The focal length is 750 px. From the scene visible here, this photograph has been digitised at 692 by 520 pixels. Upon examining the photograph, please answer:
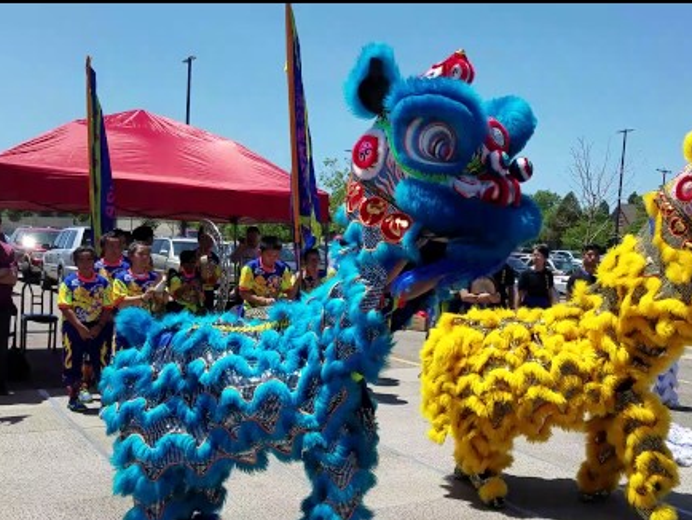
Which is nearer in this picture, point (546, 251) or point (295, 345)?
point (295, 345)

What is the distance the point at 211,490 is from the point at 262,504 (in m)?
0.76

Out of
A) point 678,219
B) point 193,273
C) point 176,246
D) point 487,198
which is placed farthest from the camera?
point 176,246

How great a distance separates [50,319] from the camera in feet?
28.9

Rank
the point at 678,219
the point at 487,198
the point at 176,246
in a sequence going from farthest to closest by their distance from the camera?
the point at 176,246
the point at 678,219
the point at 487,198

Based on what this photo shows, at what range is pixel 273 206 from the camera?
8.95 metres

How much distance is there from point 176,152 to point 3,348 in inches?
119

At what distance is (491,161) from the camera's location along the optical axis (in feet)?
10.1

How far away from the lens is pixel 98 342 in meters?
7.04

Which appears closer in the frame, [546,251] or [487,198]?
[487,198]

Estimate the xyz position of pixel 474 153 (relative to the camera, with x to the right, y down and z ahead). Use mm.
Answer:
(523, -432, 3055)

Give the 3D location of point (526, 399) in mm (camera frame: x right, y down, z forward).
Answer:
(1021, 788, 4164)

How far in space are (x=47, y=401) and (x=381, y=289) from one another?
5.09 meters

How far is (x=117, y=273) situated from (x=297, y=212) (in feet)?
6.48

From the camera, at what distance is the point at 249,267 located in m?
7.09

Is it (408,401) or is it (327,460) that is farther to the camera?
(408,401)

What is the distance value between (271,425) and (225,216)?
20.3ft

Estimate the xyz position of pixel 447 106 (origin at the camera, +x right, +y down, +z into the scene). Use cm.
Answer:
(40, -61, 298)

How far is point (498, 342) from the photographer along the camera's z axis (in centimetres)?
442

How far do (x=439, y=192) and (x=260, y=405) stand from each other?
45.0 inches

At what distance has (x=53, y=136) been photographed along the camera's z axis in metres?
8.74

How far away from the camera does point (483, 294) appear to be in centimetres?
804

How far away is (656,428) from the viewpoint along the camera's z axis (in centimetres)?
406
